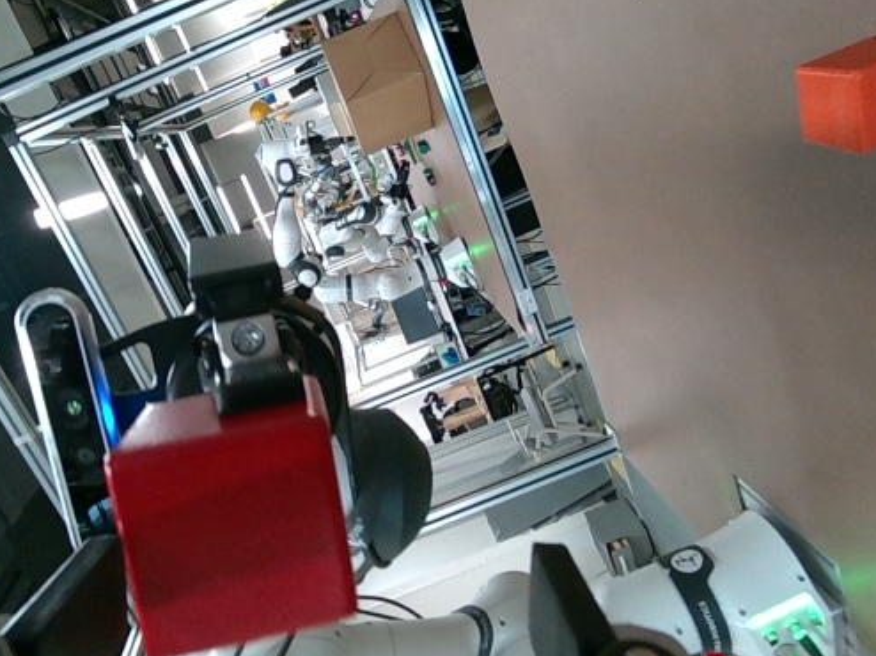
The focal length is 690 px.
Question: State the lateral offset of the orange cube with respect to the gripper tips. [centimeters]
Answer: 28.3 centimeters right

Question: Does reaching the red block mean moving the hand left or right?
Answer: left

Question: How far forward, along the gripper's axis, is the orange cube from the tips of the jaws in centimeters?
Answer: ~22.6 centimeters

